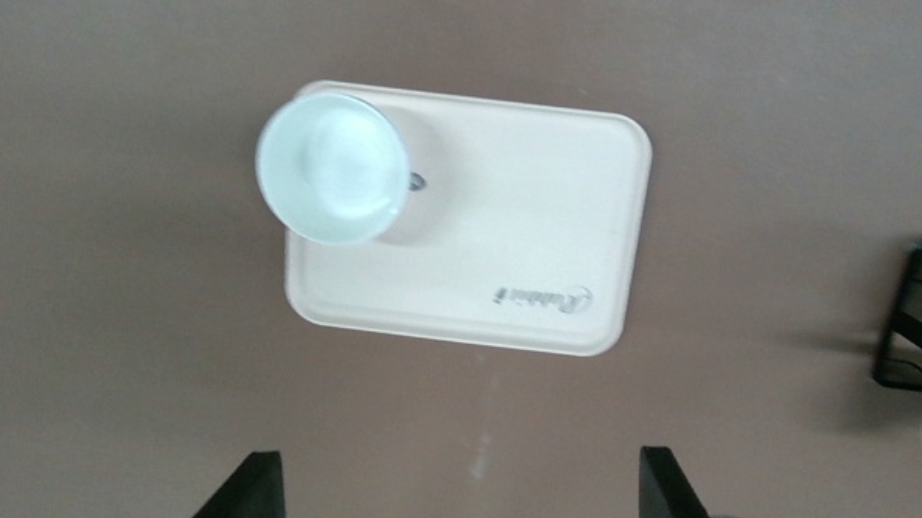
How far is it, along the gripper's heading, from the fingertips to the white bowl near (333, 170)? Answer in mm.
About 356 millimetres.
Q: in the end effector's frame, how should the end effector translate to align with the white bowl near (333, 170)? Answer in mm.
Left by 134 millimetres and up by 84 millimetres.
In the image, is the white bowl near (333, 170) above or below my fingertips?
Above.
